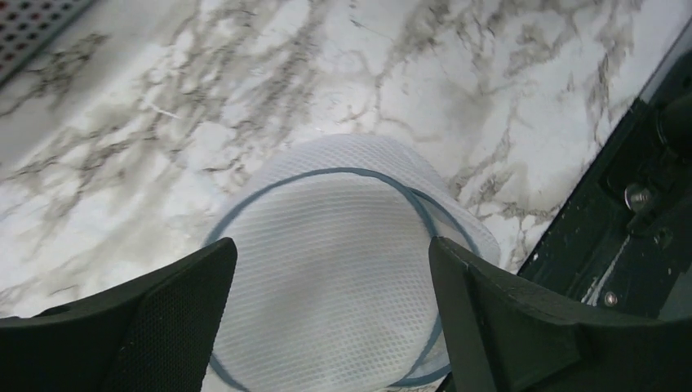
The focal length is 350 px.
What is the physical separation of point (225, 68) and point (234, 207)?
138mm

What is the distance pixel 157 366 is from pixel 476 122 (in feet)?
0.993

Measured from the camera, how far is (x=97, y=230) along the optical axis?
0.821 ft

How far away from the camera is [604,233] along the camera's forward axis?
1.044 feet

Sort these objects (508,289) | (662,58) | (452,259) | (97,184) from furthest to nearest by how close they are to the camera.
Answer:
(662,58) → (97,184) → (452,259) → (508,289)

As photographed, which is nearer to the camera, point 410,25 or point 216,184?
point 216,184

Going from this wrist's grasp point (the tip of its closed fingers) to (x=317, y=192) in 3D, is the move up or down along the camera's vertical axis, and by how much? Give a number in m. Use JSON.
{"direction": "up", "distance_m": 0.023}

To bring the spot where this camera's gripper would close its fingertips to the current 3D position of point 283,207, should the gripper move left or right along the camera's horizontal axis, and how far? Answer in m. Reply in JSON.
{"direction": "left", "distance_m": 0.032}

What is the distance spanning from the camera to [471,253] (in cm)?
12.0

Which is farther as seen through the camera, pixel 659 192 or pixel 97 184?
pixel 659 192

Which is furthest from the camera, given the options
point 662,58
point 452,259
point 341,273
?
point 662,58

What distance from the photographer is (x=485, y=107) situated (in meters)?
0.321

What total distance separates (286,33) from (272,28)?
0.011 m

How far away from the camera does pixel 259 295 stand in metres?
0.217

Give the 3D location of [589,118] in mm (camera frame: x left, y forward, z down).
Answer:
(-232, 338, -80)

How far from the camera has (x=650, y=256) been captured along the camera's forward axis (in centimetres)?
31.8

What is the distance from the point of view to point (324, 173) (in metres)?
0.212

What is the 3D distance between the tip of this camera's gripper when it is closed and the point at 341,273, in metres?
0.086

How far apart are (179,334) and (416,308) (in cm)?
17.1

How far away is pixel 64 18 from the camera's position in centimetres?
26.0

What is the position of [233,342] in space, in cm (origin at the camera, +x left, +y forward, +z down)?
(7.0, 21.5, 8.7)

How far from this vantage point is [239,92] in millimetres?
285

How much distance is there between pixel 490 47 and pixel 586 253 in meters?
0.208

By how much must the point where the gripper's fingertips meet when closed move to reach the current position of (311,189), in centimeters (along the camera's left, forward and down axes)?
(1.5, 6.1, -2.5)

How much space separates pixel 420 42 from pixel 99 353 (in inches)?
12.93

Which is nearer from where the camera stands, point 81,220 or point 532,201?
point 81,220

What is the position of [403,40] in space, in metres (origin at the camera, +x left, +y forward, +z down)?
(-0.049, 0.319, -0.145)
